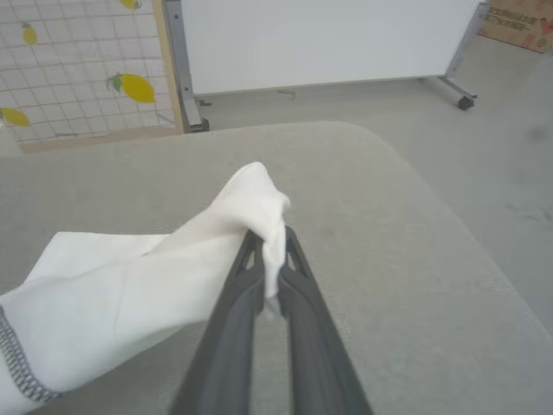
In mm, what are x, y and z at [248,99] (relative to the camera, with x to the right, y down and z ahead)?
(-114, -450, 1175)

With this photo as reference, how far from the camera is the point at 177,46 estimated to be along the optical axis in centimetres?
87.9

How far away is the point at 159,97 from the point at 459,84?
131.3 cm

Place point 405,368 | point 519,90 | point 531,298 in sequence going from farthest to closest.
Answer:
1. point 519,90
2. point 531,298
3. point 405,368

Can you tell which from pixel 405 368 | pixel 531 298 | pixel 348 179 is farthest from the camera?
pixel 531 298

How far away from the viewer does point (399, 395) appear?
0.701 feet

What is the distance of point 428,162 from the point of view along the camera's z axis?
1.022m

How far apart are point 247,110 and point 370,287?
1001mm

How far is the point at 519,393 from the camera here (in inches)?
8.70

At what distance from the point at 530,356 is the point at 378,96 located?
125.3cm

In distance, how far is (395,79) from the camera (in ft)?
4.207

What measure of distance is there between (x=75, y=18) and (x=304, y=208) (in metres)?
0.720

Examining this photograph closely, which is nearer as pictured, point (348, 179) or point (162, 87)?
point (348, 179)

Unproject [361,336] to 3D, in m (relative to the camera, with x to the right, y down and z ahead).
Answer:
(0.070, 0.107, 0.239)

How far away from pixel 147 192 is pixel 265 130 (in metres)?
0.208

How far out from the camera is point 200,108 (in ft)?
3.623

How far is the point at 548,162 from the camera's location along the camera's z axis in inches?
42.26

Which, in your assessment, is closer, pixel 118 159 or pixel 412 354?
pixel 412 354

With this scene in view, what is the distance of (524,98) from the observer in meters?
1.394

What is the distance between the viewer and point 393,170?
40.3 cm

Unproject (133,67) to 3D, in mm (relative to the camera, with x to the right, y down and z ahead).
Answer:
(-380, -373, 729)

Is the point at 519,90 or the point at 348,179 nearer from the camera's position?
the point at 348,179

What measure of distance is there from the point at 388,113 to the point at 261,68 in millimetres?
567
